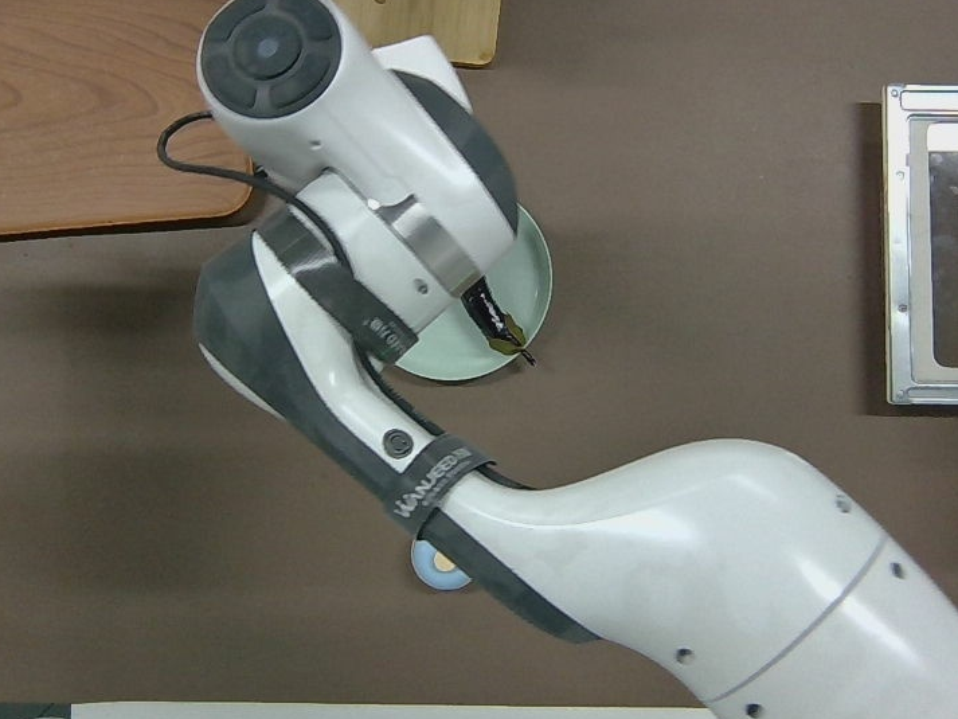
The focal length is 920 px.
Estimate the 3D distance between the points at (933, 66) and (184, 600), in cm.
85.2
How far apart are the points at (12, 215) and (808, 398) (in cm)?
75.0
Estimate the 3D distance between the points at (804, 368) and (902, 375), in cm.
8.2
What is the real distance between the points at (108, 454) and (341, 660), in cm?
28.1
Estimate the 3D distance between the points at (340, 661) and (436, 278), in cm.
52.4
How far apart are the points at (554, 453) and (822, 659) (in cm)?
49.6
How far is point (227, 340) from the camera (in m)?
0.428
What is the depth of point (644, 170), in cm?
86.0
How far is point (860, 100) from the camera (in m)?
0.871
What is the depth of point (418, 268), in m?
0.428
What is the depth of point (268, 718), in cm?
81.5
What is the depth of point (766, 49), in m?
0.877
